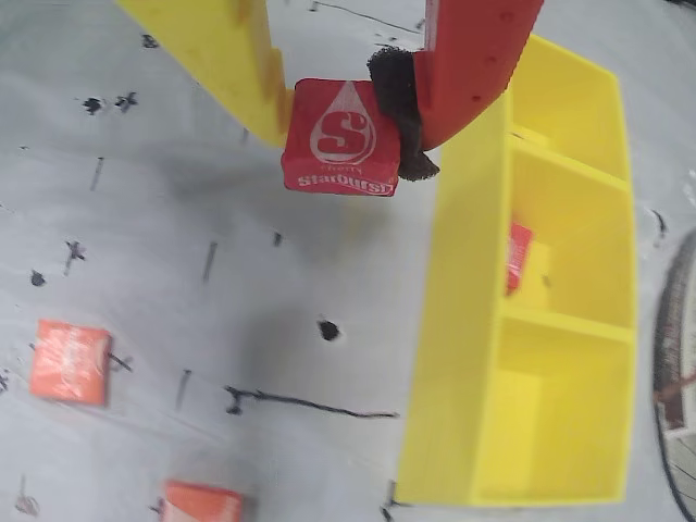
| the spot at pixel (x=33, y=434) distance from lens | 14 cm |
